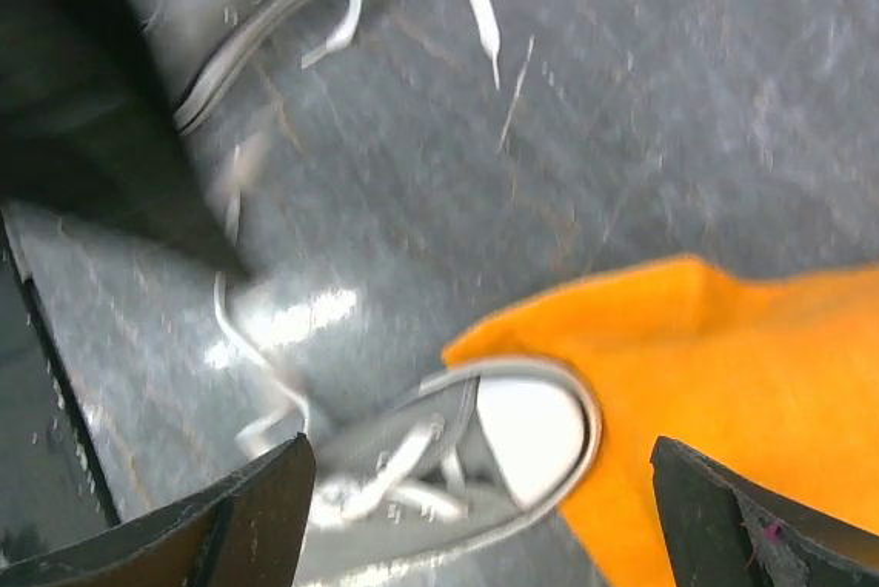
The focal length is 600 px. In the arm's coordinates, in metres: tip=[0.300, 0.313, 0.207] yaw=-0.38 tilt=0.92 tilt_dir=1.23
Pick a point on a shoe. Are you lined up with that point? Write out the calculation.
Shoe: at (490, 442)
Going straight down, the gripper lands at: (500, 428)
Error right in the image ≈ -0.005 m
Error up in the image ≈ -0.006 m
Image right, in the arm's axes = (cos(yaw), sin(yaw)) = (cos(-0.38), sin(-0.38)) = (0.929, -0.371)
Image up, in the arm's axes = (-sin(yaw), cos(yaw)) = (0.371, 0.929)
Move = error right * image right + error up * image up = -0.005 * (0.929, -0.371) + (-0.006) * (0.371, 0.929) = (-0.007, -0.004) m
Target = tip + move = (0.300, 0.313) + (-0.007, -0.004) = (0.293, 0.309) m
Length of the move = sqrt((-0.007)^2 + (-0.004)^2) = 0.008 m
Lined up (within 0.02 m)? 0.008 < 0.02, so yes
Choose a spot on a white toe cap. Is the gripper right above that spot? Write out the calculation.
White toe cap: at (531, 422)
Going straight down, the gripper lands at: (500, 428)
Error right in the image ≈ 0.015 m
Error up in the image ≈ 0.003 m
Image right, in the arm's axes = (cos(yaw), sin(yaw)) = (cos(-0.38), sin(-0.38)) = (0.929, -0.371)
Image up, in the arm's axes = (-sin(yaw), cos(yaw)) = (0.371, 0.929)
Move = error right * image right + error up * image up = 0.015 * (0.929, -0.371) + 0.003 * (0.371, 0.929) = (0.015, -0.003) m
Target = tip + move = (0.300, 0.313) + (0.015, -0.003) = (0.315, 0.310) m
Length of the move = sqrt(0.015^2 + (-0.003)^2) = 0.015 m
Lined up (within 0.02 m)? 0.015 < 0.02, so yes
